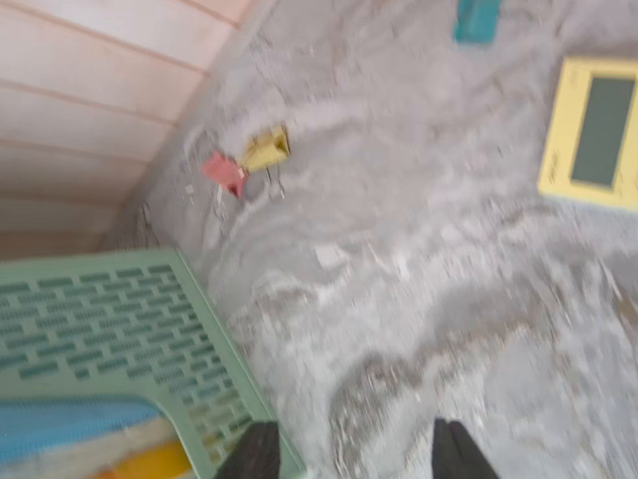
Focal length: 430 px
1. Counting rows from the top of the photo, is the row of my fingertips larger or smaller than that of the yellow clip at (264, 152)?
Larger.
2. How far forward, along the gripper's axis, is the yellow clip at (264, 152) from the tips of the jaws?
311 mm.
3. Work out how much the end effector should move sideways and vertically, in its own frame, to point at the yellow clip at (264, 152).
Left: 90 mm, down: 56 mm.
